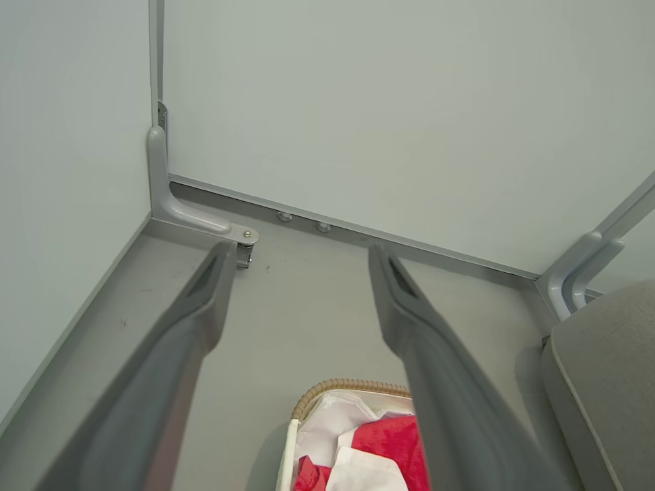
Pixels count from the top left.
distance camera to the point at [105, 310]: 52.1 centimeters.
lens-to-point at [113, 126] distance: 38.6 centimeters.
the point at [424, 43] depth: 52.3 centimeters.
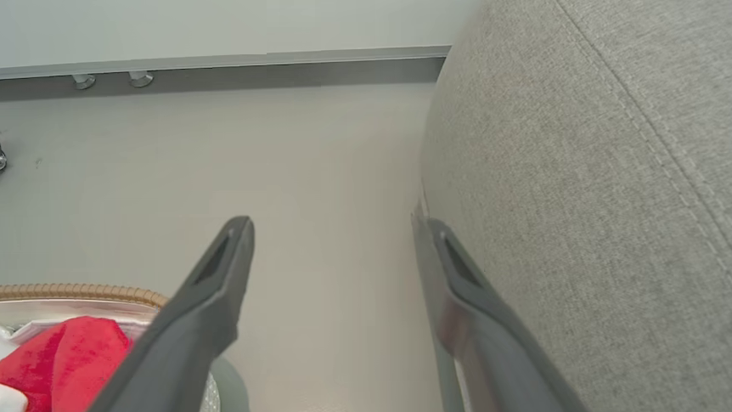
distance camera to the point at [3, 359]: 31.7 centimeters.
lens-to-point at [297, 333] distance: 44.4 centimeters.
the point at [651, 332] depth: 15.7 centimeters.
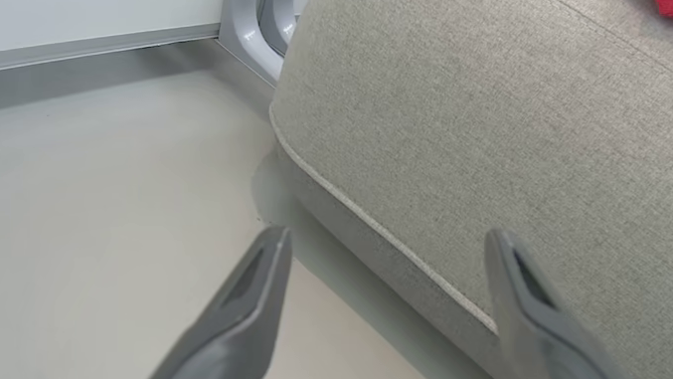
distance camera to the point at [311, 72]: 39.8 centimeters.
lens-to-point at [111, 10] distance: 52.9 centimeters.
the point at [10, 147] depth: 49.2 centimeters.
